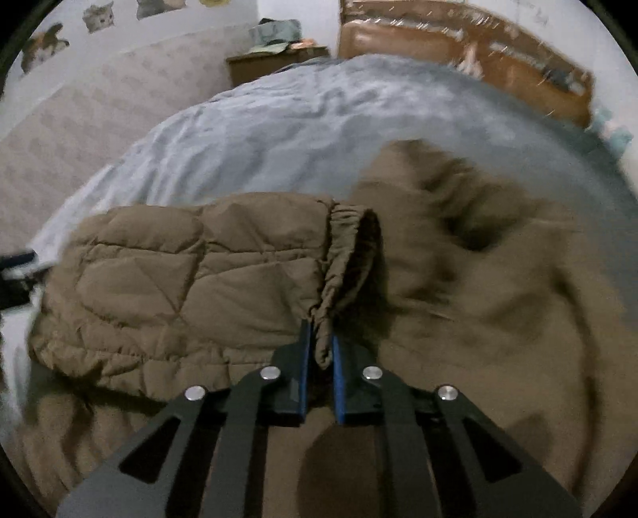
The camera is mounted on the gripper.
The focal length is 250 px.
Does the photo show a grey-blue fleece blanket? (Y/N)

Y

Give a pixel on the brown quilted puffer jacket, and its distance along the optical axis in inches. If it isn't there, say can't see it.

(x=478, y=318), 5.2 inches

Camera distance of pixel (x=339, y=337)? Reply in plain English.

Roughly 3.8 inches from the viewpoint.

